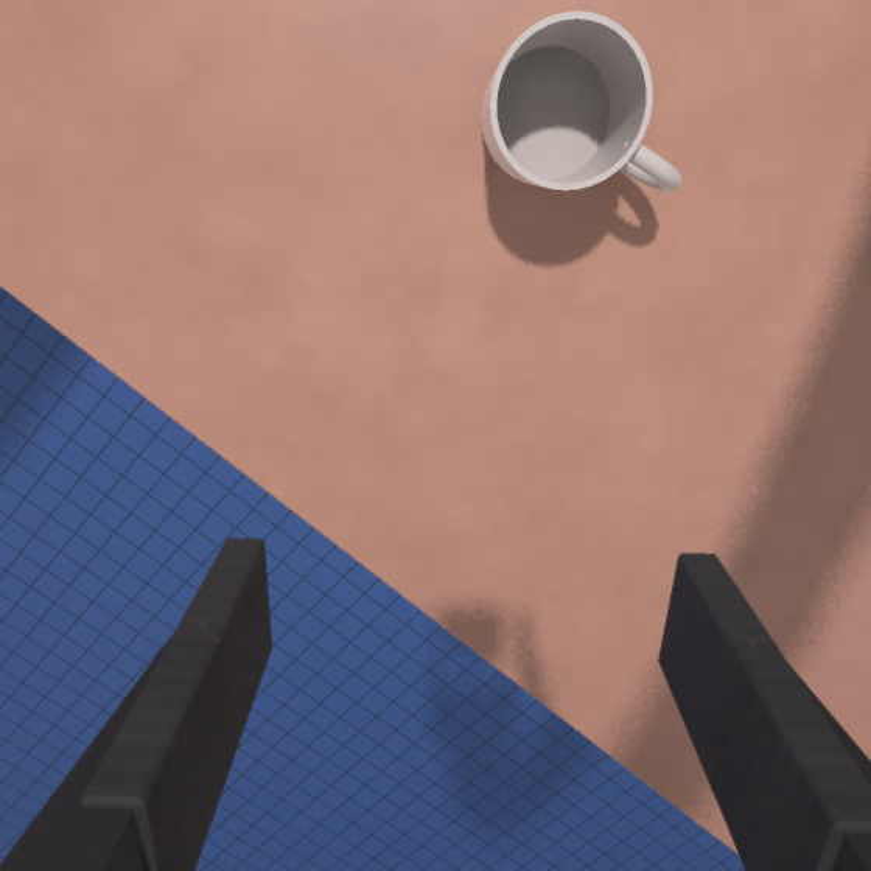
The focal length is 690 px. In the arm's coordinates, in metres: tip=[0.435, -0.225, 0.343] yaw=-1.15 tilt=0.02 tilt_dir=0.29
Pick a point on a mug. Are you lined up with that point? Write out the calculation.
Mug: pixel (573, 106)
Going straight down, the gripper lands at: (449, 272)
Gap right in the picture ≈ 0.066 m
Gap up in the picture ≈ 0.094 m
Picture right, in the arm's axes = (cos(yaw), sin(yaw)) = (cos(-1.15), sin(-1.15)) = (0.408, -0.913)
Picture up, in the arm's axes = (-sin(yaw), cos(yaw)) = (0.913, 0.408)
Move = gap right * picture right + gap up * picture up = 0.066 * (0.408, -0.913) + 0.094 * (0.913, 0.408) = (0.113, -0.022) m
New position = tip + move = (0.435, -0.225) + (0.113, -0.022) = (0.548, -0.247) m
Distance to move = sqrt(0.113^2 + (-0.022)^2) = 0.115 m
Lined up (within 0.02 m)? 0.115 >= 0.02, so no
